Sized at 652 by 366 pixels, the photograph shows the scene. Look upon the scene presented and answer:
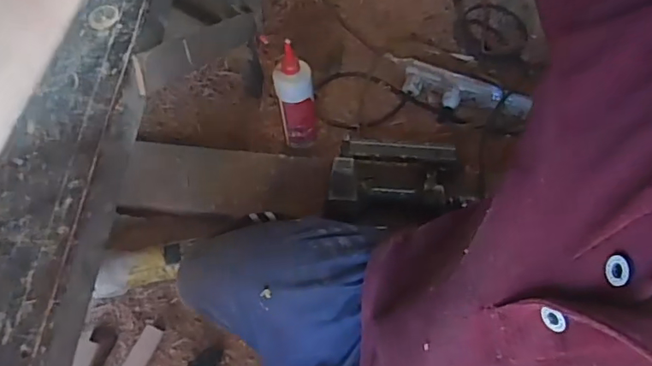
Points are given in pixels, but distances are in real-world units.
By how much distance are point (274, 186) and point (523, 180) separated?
665 mm

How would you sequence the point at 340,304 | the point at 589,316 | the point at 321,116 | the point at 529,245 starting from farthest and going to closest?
1. the point at 321,116
2. the point at 340,304
3. the point at 529,245
4. the point at 589,316

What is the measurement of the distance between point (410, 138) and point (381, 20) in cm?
33.0

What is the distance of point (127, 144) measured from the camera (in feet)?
1.733

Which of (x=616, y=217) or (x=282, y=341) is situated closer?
(x=616, y=217)

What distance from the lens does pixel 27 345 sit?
41.6 centimetres

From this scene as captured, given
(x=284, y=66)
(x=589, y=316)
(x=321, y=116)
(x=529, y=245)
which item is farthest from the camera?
(x=321, y=116)

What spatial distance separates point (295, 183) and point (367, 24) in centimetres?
47.3

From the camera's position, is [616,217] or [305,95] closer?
[616,217]

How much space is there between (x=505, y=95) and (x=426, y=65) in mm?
175

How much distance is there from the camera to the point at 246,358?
86.2 centimetres

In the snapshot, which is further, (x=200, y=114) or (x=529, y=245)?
(x=200, y=114)

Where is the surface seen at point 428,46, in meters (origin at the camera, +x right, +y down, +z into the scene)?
(0.227, -0.303, 1.132)

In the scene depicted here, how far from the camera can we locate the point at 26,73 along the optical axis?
0.129m

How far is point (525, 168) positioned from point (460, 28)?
0.945 meters

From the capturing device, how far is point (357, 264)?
611mm

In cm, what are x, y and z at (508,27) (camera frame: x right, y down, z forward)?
(41.8, -35.5, 116.8)

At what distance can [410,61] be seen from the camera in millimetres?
1085

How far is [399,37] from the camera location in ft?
3.826

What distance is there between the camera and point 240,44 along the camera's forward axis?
933mm

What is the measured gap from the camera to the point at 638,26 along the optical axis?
255 millimetres

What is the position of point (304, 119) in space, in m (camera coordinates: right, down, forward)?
(-0.041, -0.119, 0.955)

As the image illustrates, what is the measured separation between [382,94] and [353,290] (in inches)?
23.55
